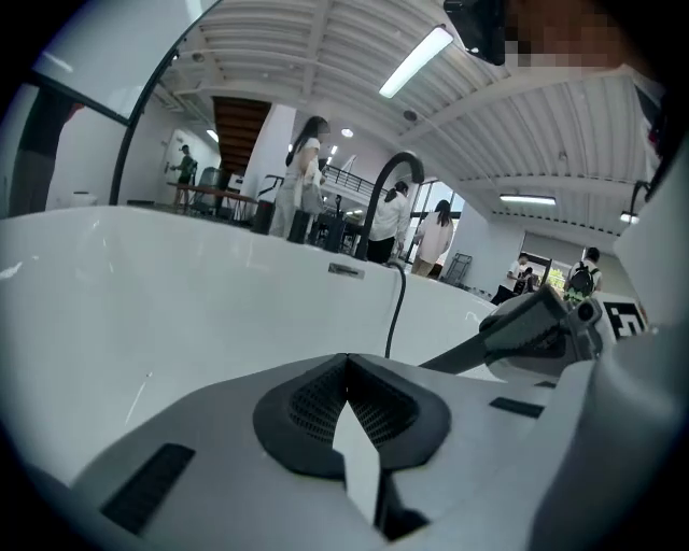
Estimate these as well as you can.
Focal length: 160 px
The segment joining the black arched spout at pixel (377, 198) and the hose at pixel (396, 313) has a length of 0.374 meters.
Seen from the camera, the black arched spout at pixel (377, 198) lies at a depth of 0.451 meters.
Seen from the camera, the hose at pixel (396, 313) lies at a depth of 0.526 meters.
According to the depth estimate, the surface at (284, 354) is 0.454 meters from the camera.
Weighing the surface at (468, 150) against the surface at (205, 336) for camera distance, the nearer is the surface at (205, 336).
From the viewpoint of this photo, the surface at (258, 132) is 2.677 meters away.
